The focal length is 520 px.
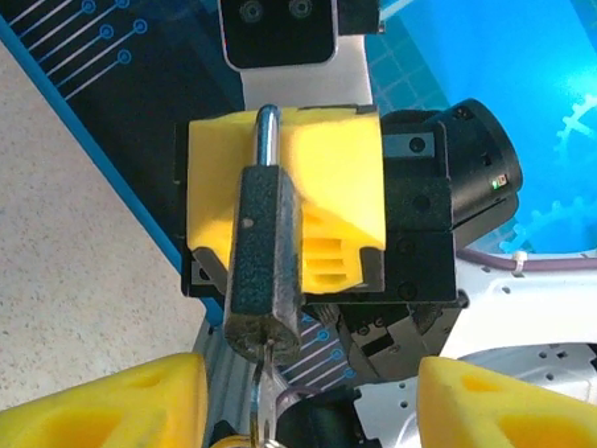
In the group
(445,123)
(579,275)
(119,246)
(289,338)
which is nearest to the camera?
(289,338)

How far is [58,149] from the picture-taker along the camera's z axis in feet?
1.81

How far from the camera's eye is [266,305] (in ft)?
0.27

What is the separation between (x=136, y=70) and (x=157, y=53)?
0.04 metres

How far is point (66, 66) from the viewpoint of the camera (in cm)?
64.4

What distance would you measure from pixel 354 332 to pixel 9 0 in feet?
2.03

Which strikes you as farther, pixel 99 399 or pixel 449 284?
pixel 449 284

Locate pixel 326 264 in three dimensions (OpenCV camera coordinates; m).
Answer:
(0.007, 0.011, 0.137)

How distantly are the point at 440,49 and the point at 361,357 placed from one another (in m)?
0.48

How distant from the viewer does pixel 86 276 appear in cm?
47.1

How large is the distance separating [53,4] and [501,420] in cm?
71.1

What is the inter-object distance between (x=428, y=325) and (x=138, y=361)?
289 mm

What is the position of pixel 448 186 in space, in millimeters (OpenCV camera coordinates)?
(52, -13, 179)

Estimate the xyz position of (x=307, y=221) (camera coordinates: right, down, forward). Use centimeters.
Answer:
(0.2, -0.1, 11.5)

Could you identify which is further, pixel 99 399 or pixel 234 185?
pixel 234 185

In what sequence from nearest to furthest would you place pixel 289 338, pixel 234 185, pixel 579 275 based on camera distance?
pixel 289 338
pixel 234 185
pixel 579 275

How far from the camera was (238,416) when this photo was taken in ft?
1.91

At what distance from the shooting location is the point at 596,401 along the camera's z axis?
0.38 m

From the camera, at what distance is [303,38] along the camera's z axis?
0.18m

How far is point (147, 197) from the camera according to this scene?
69.0 centimetres

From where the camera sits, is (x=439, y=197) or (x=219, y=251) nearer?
(x=219, y=251)

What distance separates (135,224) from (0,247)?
0.23 m

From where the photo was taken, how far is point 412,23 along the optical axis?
0.63 metres
